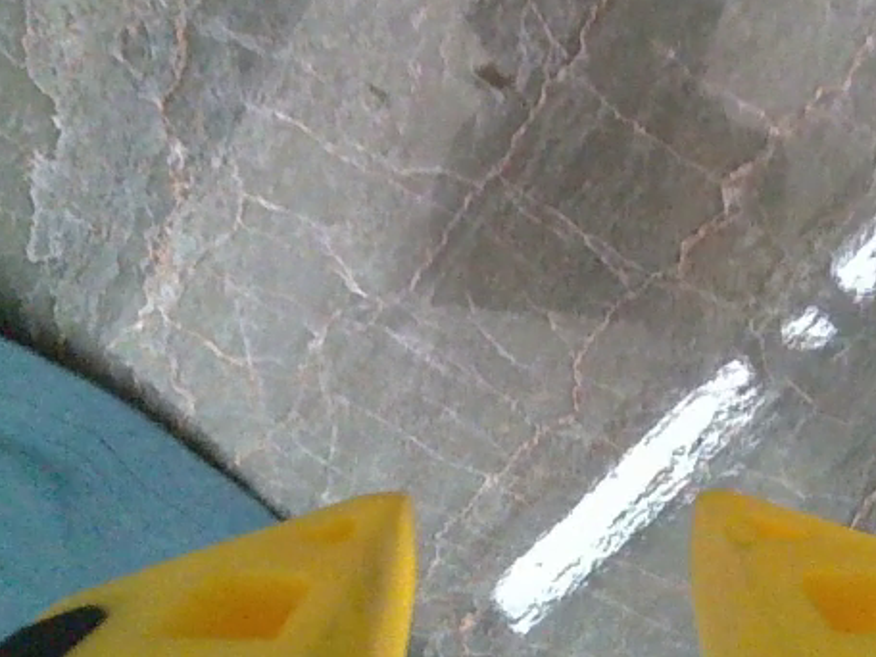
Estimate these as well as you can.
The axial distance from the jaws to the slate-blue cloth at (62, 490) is four centimetres.
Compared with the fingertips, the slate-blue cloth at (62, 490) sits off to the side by nine centimetres left.
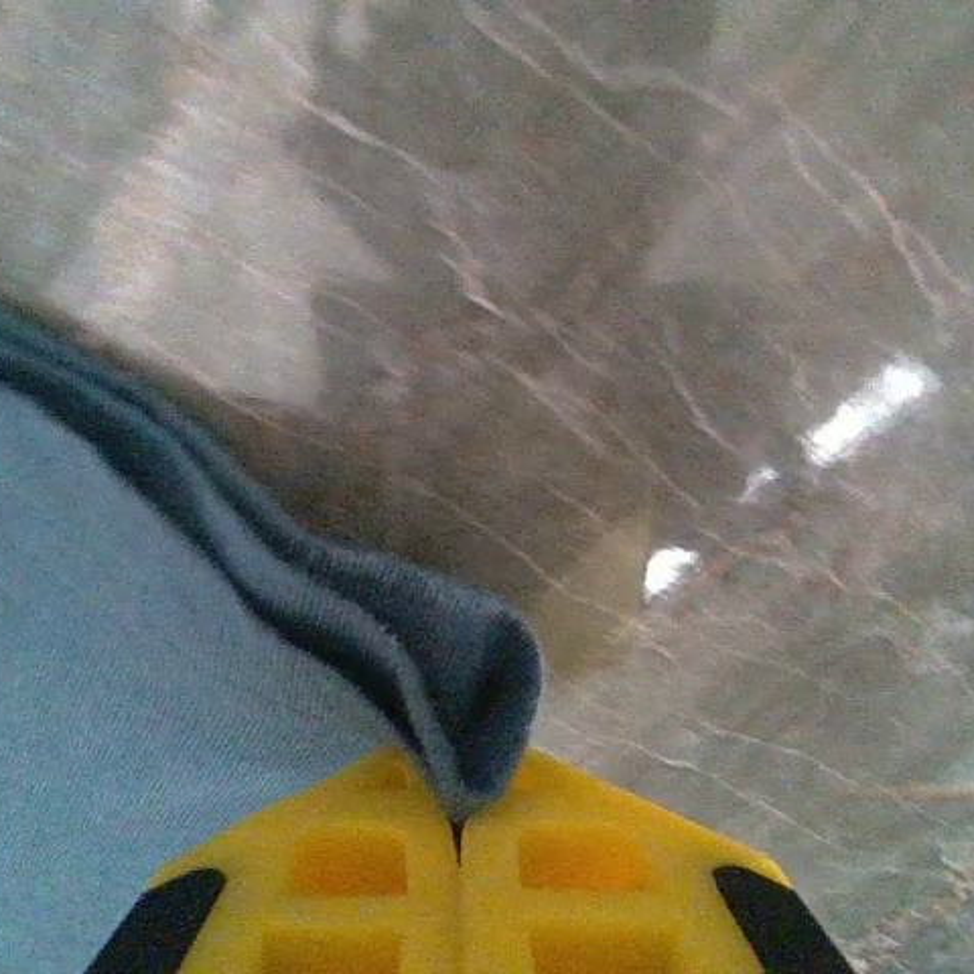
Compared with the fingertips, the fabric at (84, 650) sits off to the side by four centimetres left.
